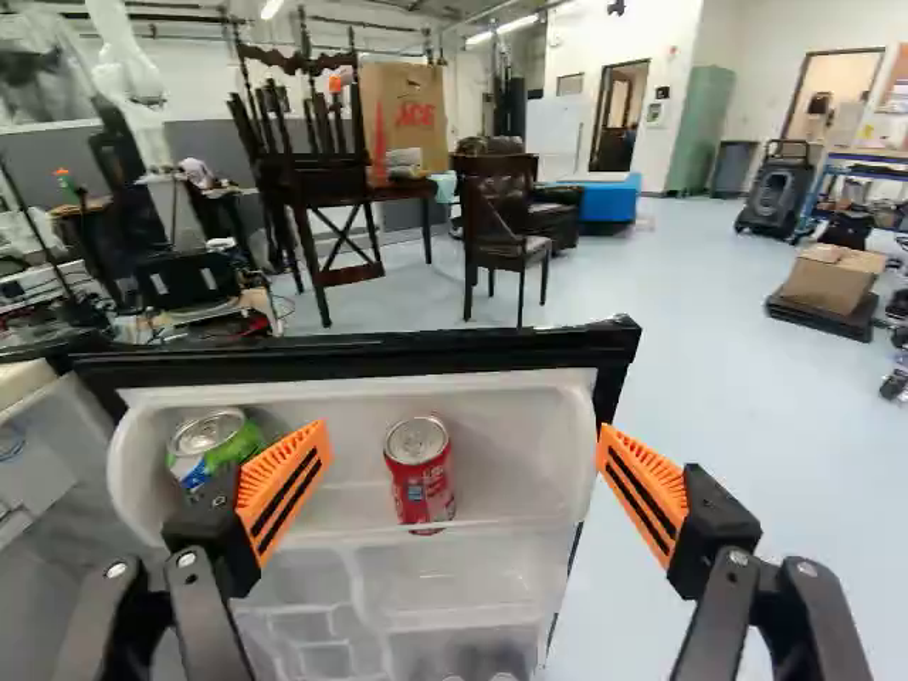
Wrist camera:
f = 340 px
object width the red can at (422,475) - 2.0 in
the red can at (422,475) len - 3.6 in
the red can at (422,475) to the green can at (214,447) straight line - 6.2 in
